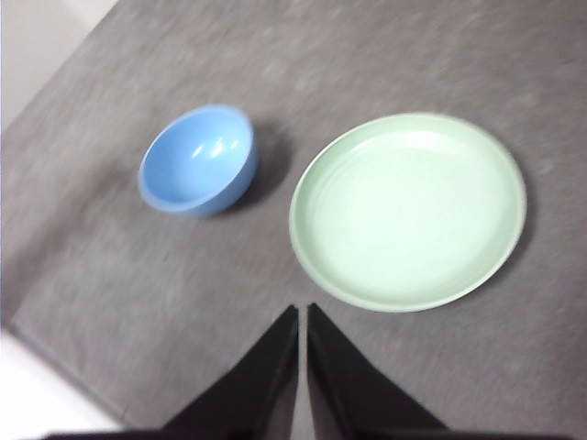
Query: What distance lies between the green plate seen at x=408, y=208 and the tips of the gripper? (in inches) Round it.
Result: 11 inches
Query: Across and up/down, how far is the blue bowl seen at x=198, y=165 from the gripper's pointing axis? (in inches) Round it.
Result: 5 inches left, 2 inches down
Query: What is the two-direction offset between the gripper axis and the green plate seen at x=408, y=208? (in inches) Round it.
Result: 4 inches right, 2 inches down
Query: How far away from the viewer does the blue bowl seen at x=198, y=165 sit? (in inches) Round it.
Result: 20 inches
